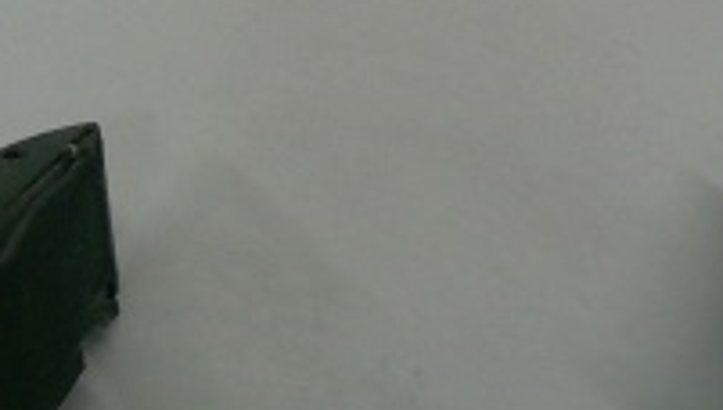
Which one is less deep in the scene, the surface at (44,361) or the surface at (278,98)? Answer in a sentence. Looking at the surface at (44,361) and the surface at (278,98), what sits nearer the lens is the surface at (44,361).
What is the depth value of the surface at (293,321)? Answer in a sentence. The surface at (293,321) has a depth from the camera of 100 millimetres.
Report the depth value at the surface at (473,311). Answer in a sentence. Seen from the camera, the surface at (473,311) lies at a depth of 101 millimetres.
From where this photo was taken, how far away is the surface at (167,217)? Answer in a sentence. The surface at (167,217) sits 106 millimetres from the camera.
What's the depth to the surface at (134,145)? Answer in a sentence. In this image, the depth of the surface at (134,145) is roughly 110 millimetres.
